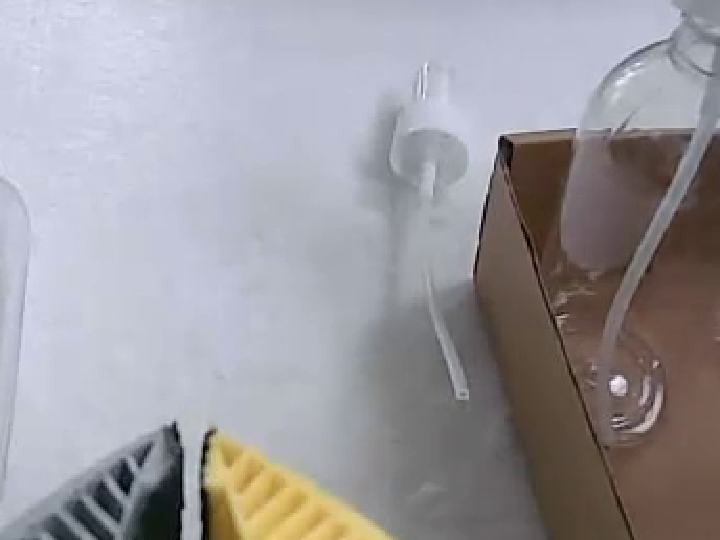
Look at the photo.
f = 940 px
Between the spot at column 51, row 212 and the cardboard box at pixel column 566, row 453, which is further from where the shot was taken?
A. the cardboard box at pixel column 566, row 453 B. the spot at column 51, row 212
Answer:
B
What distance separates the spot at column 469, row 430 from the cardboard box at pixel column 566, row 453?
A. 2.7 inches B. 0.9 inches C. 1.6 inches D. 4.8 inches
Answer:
C
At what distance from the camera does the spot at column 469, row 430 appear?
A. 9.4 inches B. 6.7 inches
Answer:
A
